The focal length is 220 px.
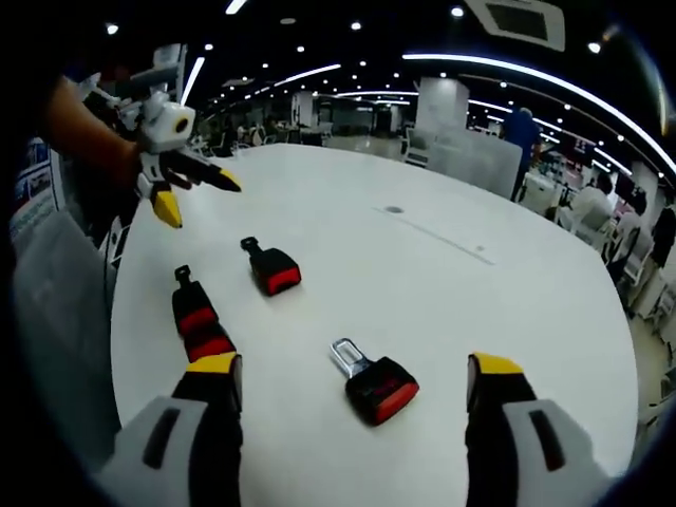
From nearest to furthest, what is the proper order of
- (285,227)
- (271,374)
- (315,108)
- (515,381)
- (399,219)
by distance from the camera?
1. (515,381)
2. (271,374)
3. (285,227)
4. (399,219)
5. (315,108)

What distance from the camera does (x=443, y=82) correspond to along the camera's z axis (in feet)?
11.93

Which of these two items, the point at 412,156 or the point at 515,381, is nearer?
the point at 515,381

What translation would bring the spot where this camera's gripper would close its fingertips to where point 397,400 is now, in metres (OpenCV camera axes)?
(0.036, 0.048, 0.019)

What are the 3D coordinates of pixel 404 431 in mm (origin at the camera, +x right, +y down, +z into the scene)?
(49, 144, 142)

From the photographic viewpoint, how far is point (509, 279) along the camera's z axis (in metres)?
0.32

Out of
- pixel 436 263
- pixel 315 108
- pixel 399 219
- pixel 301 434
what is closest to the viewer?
pixel 301 434

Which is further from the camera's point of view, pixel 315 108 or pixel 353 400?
pixel 315 108

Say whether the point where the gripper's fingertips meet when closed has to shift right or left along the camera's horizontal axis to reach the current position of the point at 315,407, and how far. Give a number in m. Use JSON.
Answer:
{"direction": "left", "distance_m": 0.030}

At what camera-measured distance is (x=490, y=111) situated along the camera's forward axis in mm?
4186

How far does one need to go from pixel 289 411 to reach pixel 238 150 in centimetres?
141.0

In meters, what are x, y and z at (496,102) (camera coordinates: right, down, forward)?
(4.053, -4.196, 3.794)

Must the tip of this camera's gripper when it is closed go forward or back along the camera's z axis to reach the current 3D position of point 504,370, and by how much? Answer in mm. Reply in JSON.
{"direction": "back", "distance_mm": 52}

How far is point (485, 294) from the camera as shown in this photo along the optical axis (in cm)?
28.5

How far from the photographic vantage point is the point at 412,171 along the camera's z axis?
3.014ft

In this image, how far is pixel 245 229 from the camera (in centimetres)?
40.2

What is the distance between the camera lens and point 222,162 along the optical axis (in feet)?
3.53

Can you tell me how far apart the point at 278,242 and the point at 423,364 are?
0.29 metres

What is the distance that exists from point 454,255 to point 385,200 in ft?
0.86

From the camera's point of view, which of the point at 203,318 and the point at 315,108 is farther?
the point at 315,108

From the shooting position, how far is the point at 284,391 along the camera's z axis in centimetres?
16.9

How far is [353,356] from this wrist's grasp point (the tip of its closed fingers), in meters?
0.08

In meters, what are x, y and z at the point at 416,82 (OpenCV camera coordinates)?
(1.803, -4.476, 4.120)

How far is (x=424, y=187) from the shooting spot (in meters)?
0.71

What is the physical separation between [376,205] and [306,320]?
14.57 inches

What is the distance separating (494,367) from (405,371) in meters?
0.10

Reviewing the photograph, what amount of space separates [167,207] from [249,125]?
6.83m
